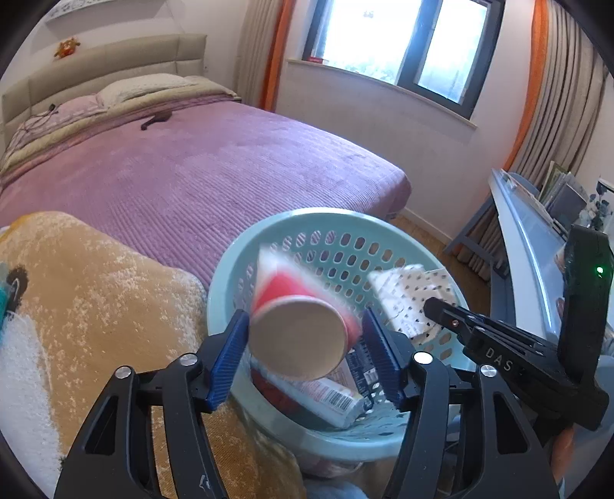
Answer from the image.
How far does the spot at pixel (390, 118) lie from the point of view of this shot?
Maybe 141.4 centimetres.

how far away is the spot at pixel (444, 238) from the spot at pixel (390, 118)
About 97.5 centimetres, straight-line.

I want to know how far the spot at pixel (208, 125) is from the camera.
Looks like 92.8 centimetres.

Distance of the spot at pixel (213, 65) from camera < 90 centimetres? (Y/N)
N

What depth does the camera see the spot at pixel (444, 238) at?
I'd estimate 158.0 centimetres.

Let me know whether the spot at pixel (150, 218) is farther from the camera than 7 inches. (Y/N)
Y

